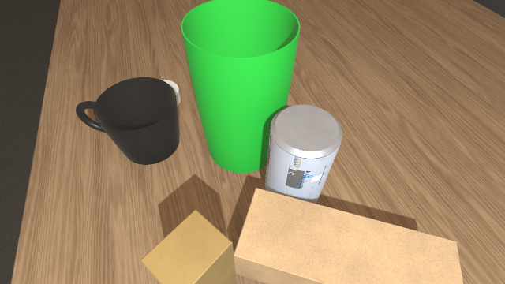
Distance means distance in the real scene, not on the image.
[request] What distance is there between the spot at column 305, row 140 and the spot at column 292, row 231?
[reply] 8.6cm
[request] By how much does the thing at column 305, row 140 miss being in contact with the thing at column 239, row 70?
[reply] 1.1cm
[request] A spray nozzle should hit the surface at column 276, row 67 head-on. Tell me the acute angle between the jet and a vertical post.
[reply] 90°
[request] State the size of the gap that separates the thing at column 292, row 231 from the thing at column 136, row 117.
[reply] 13.2cm
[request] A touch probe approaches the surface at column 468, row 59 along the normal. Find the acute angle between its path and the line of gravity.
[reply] 0°
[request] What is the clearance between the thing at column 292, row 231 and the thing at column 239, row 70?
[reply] 5.3cm
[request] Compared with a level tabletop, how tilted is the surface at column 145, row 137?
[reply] 85°
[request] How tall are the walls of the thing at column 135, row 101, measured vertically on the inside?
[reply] 7.1cm
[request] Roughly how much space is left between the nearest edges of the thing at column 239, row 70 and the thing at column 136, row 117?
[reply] 2.8cm
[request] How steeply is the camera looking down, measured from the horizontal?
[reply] 51°
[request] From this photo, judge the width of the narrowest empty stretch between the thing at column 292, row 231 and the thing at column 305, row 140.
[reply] 0.5cm
